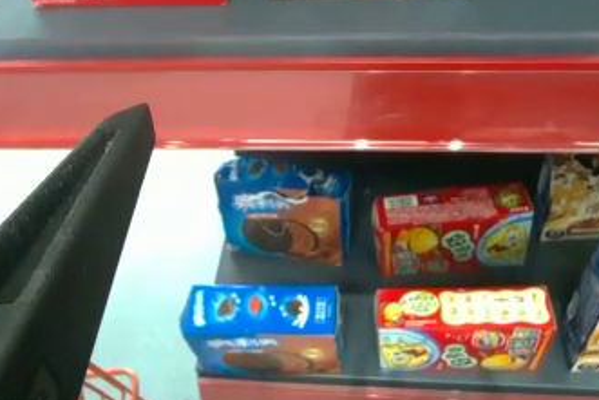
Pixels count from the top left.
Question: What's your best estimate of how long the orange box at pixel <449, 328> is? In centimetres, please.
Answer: 15.0 cm

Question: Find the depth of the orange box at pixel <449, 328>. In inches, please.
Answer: 19.9 in

